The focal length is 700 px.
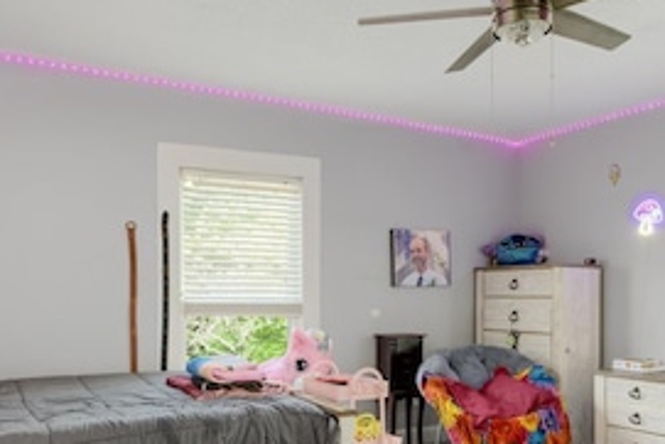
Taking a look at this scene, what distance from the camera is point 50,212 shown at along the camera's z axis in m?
4.12

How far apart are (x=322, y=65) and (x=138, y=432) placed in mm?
2362

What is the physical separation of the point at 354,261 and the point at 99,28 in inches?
88.8

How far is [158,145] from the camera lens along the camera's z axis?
443cm

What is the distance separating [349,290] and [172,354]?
1.33 metres

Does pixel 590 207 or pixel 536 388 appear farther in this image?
pixel 590 207

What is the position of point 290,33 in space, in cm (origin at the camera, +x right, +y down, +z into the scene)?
(-19, -90, 360)

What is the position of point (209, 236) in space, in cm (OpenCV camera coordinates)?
(-78, 12, 457)

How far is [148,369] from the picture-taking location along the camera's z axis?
4249 millimetres

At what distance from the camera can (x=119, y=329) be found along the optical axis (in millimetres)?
4196

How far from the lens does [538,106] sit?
4827 millimetres

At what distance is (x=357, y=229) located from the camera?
5051mm

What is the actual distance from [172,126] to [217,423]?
7.84ft

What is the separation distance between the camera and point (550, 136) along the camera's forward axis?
5499 mm

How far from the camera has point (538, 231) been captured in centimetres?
550

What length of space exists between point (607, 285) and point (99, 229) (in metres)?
3.42

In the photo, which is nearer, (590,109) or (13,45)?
(13,45)

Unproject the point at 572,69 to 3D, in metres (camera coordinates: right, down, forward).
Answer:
(1.38, -0.85, 4.08)

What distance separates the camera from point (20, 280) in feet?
13.1

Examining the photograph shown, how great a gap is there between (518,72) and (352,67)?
965 millimetres
